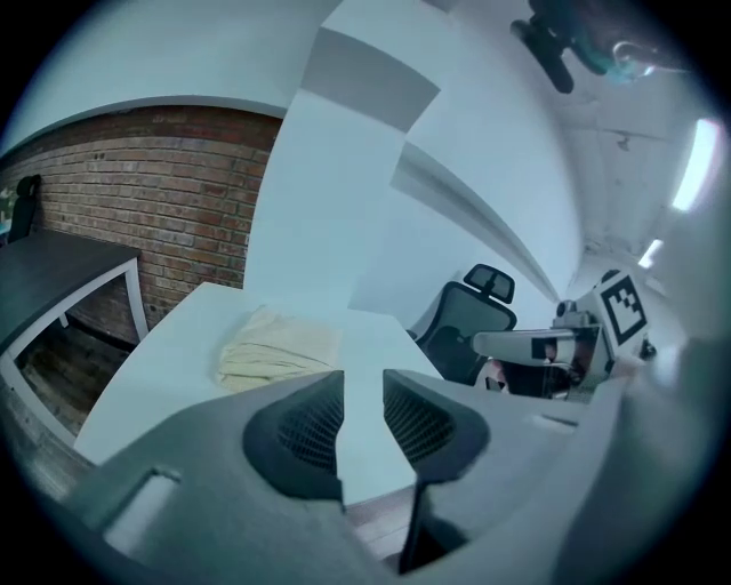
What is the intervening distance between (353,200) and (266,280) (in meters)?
0.425

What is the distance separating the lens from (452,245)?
102.9cm

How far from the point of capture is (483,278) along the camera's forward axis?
104.5cm

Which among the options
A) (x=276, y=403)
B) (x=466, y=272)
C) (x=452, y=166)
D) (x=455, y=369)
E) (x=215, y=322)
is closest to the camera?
(x=276, y=403)

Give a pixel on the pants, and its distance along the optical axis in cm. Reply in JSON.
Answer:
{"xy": [274, 350], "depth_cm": 35.2}

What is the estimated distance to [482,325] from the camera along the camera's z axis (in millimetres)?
978

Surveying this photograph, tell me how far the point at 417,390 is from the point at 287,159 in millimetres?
650

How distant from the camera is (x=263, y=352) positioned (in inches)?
12.86

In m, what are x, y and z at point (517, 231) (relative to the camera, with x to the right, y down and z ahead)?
(1.141, -0.418, 1.005)

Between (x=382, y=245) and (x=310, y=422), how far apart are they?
85.8 centimetres

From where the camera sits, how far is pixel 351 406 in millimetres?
311

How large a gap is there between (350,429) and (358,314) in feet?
1.540

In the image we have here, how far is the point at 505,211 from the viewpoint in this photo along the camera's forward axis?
0.882 meters

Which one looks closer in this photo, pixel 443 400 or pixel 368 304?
pixel 443 400

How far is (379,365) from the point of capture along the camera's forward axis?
18.05 inches

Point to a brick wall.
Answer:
[150,193]

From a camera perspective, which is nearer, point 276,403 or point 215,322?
point 276,403

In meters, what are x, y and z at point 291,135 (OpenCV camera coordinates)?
(-0.232, -0.481, 0.416)

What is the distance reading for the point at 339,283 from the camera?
67.9cm
